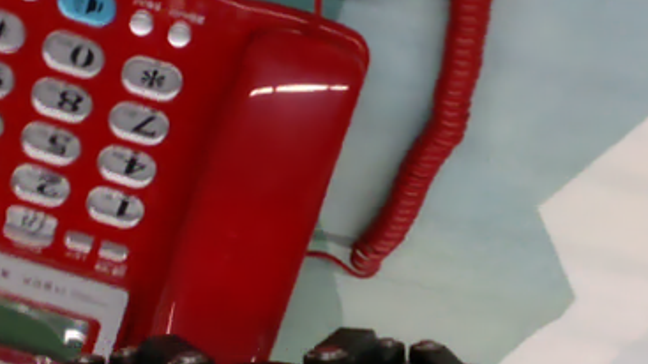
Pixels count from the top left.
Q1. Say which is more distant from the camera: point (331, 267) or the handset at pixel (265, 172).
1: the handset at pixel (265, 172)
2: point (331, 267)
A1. 2

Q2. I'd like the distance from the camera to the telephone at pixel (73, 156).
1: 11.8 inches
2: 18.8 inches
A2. 1

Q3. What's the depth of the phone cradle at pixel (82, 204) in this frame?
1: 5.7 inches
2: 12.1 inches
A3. 2

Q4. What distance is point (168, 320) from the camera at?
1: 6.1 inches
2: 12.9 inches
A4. 2

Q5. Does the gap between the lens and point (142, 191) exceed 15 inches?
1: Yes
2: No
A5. 2

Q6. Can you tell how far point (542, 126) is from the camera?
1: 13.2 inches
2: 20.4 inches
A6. 1

